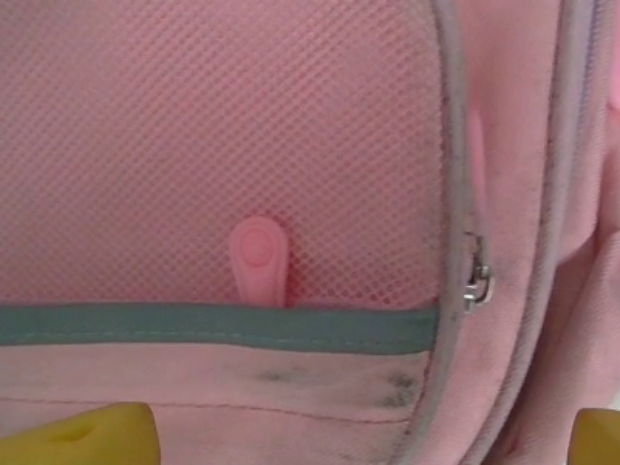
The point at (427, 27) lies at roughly 13 cm from the camera.
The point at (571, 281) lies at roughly 15 cm from the camera.
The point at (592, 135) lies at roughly 14 cm from the camera.
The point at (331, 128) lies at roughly 14 cm from the camera.
